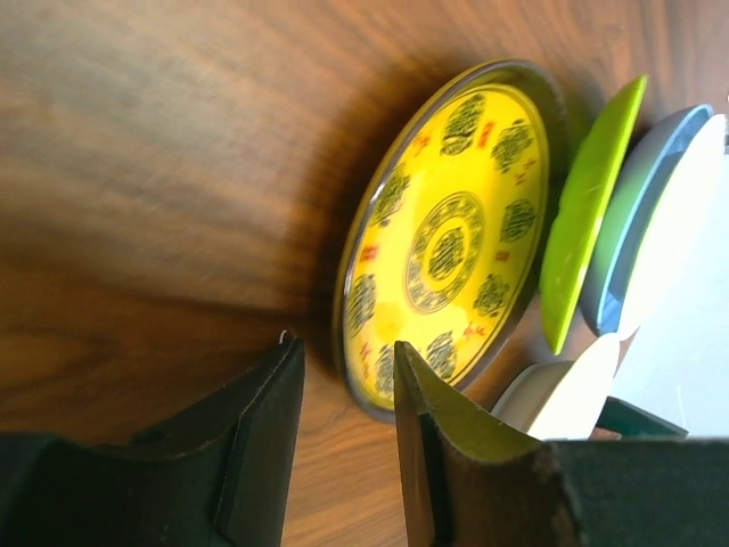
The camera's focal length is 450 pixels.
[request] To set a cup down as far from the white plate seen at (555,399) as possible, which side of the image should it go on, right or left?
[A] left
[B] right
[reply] [A]
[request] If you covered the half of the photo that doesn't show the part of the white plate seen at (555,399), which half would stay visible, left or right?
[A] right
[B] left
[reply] [A]
